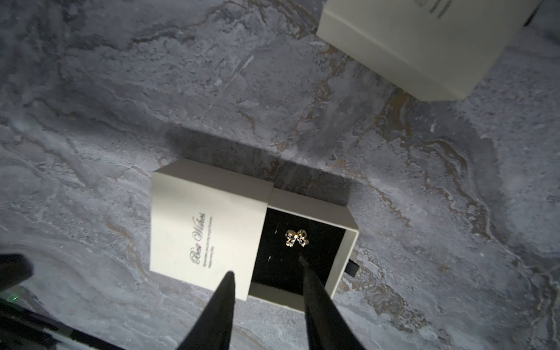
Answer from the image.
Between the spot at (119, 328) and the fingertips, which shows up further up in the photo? In the photo, the fingertips appear further up.
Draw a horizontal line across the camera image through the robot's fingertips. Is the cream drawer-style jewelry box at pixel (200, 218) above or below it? In the camera image, the cream drawer-style jewelry box at pixel (200, 218) is above the robot's fingertips.
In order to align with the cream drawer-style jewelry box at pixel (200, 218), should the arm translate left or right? Hmm, left.
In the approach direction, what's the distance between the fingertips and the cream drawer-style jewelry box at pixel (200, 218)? Around 4.3 centimetres forward.
